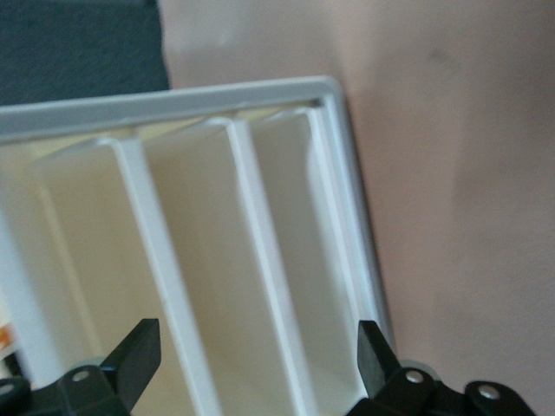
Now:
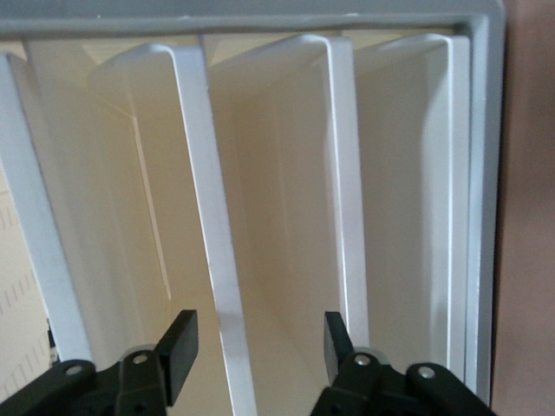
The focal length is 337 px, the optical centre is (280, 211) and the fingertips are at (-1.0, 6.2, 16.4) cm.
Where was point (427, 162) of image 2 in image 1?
[313, 195]
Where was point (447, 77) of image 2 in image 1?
[314, 135]
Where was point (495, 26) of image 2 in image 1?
[338, 99]
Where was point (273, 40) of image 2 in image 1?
[186, 123]
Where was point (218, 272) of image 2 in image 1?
[175, 303]
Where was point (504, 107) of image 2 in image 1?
[356, 150]
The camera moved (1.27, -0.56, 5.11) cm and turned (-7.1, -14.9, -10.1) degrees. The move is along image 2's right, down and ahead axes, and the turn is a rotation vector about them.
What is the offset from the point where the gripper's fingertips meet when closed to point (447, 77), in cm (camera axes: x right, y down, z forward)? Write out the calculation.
In image 1: (314, 135)
Lens distortion: small
Corrected for the turn = (314, 135) rotated by (7.1, 14.9, 10.1) degrees = (428, 99)
Shift in y = 99 - 77 = 22 px
Pixels from centre = 99 - 211 = -112 px
Depth = (focal length · move down - pixels from centre · move ahead) / shift = (337 · (-0.56) - (-112) · 5.11) / 22 = (-188.72 - (-572.32)) / 22 = 383.6 / 22 = 17.4 cm
Right of the camera = (x - centre x) · depth / focal length = (447 - 280) · 17.4 / 337 = 8.6 cm
Down from the camera = (y - centre y) · depth / focal length = (77 - 211) · 17.4 / 337 = -6.9 cm
Offset = (right, down, depth) - fingertips = (8.6, -6.9, 17.4) - (-1.0, 6.2, 16.4) = (9.6, -13.1, 1.0) cm
Is that point where the fingertips would close? no
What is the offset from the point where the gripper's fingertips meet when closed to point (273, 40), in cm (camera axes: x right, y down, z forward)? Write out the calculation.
In image 1: (186, 123)
Lens distortion: small
Corrected for the turn = (186, 123) rotated by (7.1, 14.9, 10.1) degrees = (294, 72)
Shift in y = 72 - 40 = 32 px
Pixels from centre = 72 - 211 = -139 px
Depth = (focal length · move down - pixels from centre · move ahead) / shift = (337 · (-0.56) - (-139) · 5.11) / 32 = (-188.72 - (-710.29)) / 32 = 521.57 / 32 = 16.3 cm
Right of the camera = (x - centre x) · depth / focal length = (273 - 280) · 16.3 / 337 = -0.3 cm
Down from the camera = (y - centre y) · depth / focal length = (40 - 211) · 16.3 / 337 = -8.3 cm
Offset = (right, down, depth) - fingertips = (-0.3, -8.3, 16.3) - (-1.0, 6.2, 16.4) = (0.7, -14.5, -0.1) cm
Is that point where the fingertips would close? no
